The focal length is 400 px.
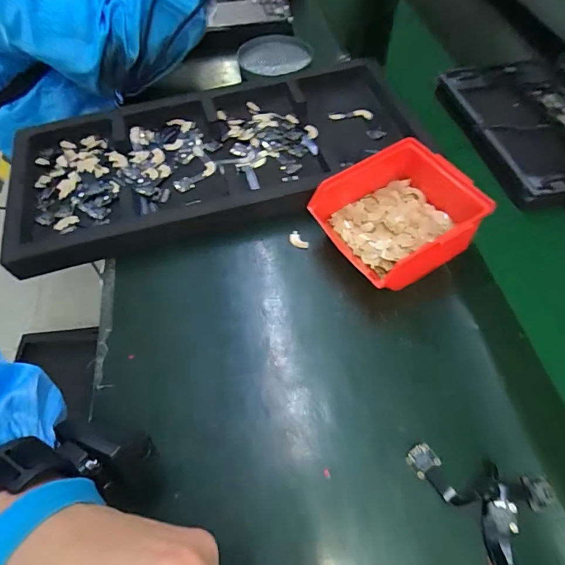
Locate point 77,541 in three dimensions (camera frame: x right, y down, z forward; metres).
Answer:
(-0.098, 0.124, 0.193)

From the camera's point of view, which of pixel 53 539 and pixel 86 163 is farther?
pixel 86 163

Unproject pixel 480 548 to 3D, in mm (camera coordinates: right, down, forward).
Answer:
(138, 184, 276)

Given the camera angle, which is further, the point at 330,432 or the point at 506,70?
the point at 506,70

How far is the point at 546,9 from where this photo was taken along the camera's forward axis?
107.5cm

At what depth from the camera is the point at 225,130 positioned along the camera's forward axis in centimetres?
50.8

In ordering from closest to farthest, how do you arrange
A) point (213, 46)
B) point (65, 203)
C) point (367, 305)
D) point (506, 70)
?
point (367, 305) < point (65, 203) < point (506, 70) < point (213, 46)

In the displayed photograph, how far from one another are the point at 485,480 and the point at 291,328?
196 millimetres

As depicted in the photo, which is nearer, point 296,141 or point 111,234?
point 111,234

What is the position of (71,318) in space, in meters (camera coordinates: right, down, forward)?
(-0.586, 0.100, 1.123)

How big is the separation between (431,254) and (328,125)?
251 mm

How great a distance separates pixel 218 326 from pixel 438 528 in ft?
0.784

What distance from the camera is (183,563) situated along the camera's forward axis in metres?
0.176

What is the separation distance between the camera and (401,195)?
426 mm

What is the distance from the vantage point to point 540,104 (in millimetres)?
503

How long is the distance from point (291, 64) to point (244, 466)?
1.811 feet

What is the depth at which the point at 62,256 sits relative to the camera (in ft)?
1.362

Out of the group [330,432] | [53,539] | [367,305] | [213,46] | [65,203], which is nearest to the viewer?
[53,539]

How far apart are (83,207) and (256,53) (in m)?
0.362

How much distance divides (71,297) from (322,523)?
103.1 centimetres

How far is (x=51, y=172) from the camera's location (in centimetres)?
48.1

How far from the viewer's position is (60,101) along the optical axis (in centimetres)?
62.5

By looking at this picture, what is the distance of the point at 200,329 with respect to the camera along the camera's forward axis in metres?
0.381
